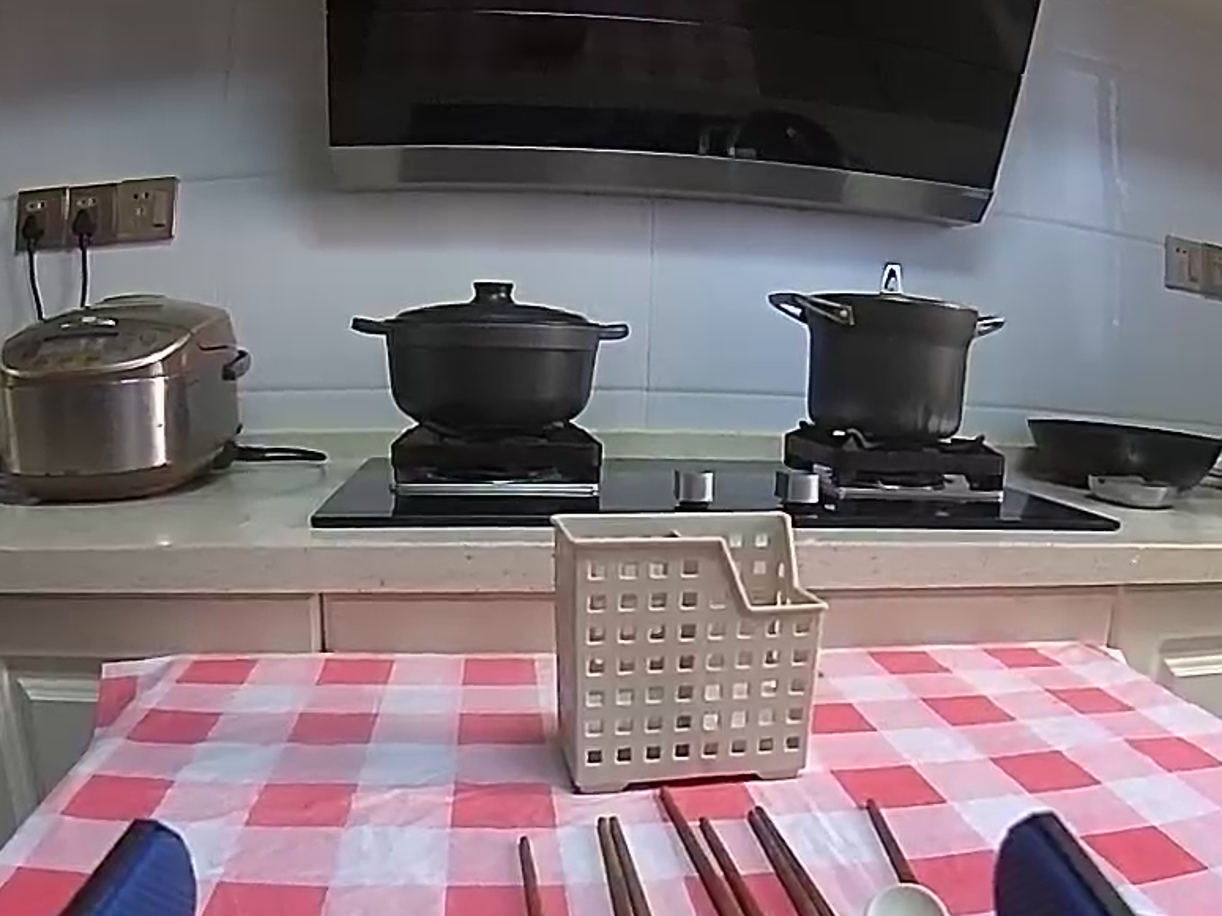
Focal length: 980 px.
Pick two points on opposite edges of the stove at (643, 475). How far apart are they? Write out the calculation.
Actual size ≈ 74.3 cm
Edge pixels: (354, 474), (1005, 478)
Size in pixels = √((1005 - 354)² + (478 - 474)²) = 651 px
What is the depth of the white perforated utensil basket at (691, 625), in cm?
56.3
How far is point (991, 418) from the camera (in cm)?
143.0
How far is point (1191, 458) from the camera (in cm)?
118.3
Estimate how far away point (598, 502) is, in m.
0.96
